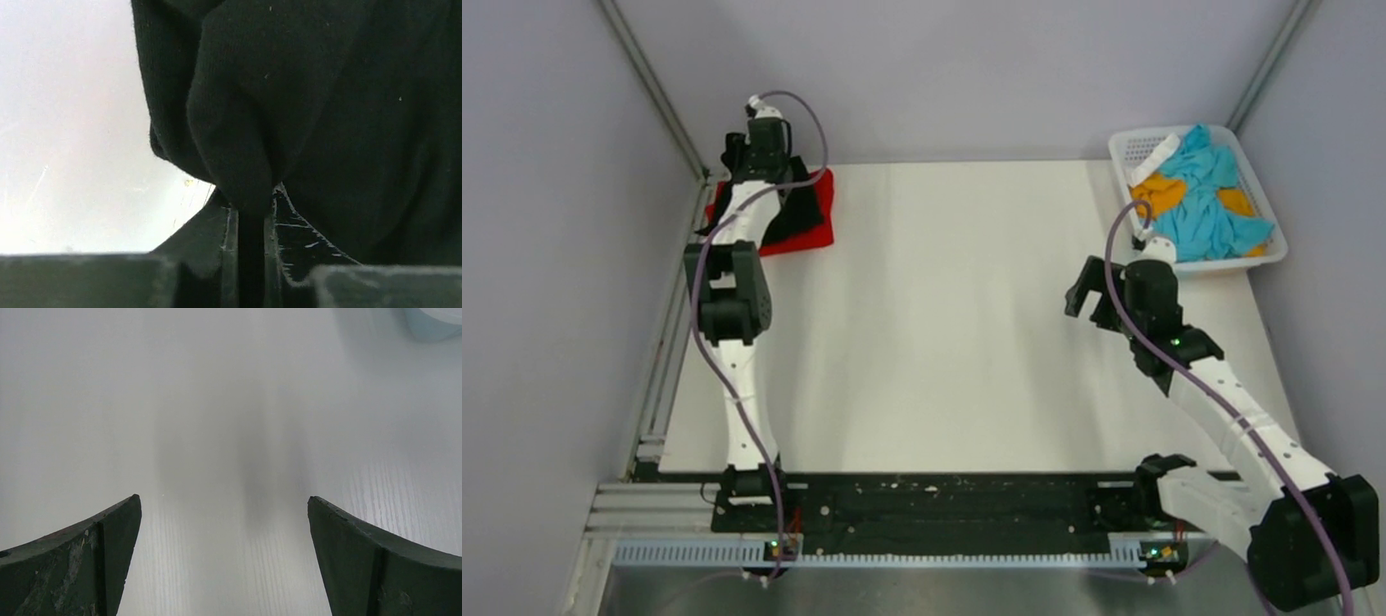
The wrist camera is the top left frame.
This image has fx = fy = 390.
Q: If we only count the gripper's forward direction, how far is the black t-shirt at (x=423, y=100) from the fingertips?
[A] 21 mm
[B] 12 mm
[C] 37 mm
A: C
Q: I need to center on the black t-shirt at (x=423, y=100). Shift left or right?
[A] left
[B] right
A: B
